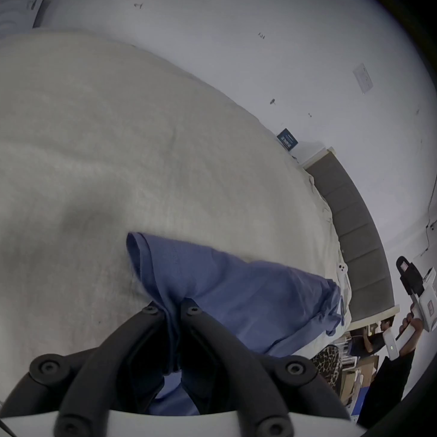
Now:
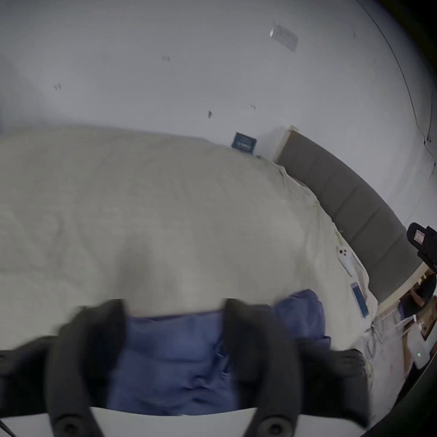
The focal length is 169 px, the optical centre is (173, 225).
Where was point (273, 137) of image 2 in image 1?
[312, 148]
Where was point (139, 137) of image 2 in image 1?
[211, 89]
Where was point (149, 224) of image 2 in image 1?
[251, 174]
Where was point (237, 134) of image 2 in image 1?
[285, 130]
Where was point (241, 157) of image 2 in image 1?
[284, 150]
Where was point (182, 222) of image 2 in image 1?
[269, 186]
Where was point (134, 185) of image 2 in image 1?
[229, 131]
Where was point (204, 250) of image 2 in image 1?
[283, 218]
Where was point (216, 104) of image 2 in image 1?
[282, 96]
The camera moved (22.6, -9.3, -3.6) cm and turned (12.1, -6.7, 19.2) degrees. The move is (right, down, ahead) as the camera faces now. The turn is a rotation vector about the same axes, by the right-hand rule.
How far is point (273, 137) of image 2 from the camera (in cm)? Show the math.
Same point in image 1: (312, 148)
Lens distortion: too large to triangulate
Depth ≈ 101.1 cm
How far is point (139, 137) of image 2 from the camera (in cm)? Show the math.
Same point in image 1: (211, 89)
Lens distortion: too large to triangulate
Depth ≈ 76.9 cm
